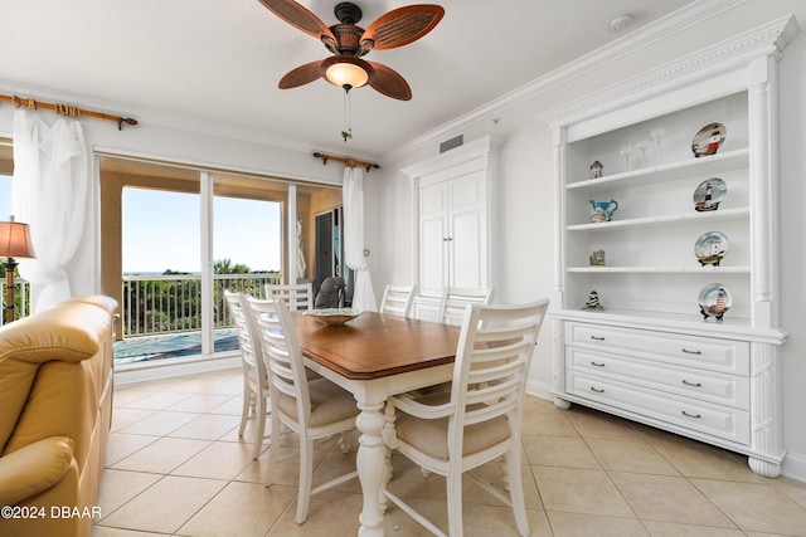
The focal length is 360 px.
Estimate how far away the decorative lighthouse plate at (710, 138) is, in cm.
210.5
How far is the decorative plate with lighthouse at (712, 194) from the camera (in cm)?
211.9
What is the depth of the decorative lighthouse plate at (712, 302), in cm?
210.0
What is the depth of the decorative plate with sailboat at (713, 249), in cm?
214.1
